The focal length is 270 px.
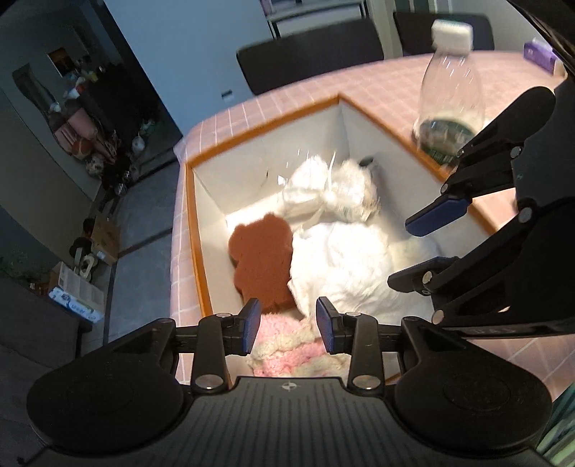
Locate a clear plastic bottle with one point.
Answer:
(449, 93)

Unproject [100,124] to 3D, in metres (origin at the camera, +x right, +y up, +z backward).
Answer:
(-1.933, 1.162, -2.055)

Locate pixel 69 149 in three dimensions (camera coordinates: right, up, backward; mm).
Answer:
(-2111, 856, -1823)

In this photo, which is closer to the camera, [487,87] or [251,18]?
[487,87]

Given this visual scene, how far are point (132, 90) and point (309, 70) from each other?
317.2cm

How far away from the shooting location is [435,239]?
237mm

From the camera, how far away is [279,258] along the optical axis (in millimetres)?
293

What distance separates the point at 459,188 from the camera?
0.134 meters

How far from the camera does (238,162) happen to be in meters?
0.339

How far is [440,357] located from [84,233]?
97.29 inches

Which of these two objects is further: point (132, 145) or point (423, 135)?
point (132, 145)

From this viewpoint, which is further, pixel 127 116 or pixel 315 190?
pixel 127 116

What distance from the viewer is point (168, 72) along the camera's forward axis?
1499 millimetres

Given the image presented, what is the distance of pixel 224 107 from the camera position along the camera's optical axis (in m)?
1.855

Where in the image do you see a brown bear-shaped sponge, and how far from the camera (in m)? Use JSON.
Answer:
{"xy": [262, 259], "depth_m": 0.298}

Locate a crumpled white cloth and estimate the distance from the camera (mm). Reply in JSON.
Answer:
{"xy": [344, 266], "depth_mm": 228}

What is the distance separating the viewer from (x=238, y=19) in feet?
4.345

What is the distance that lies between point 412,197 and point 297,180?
14.0cm

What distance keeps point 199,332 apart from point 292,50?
2.491 ft

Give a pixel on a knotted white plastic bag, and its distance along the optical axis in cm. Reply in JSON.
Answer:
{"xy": [331, 194], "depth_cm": 29.5}

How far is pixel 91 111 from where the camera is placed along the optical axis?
6.380 feet
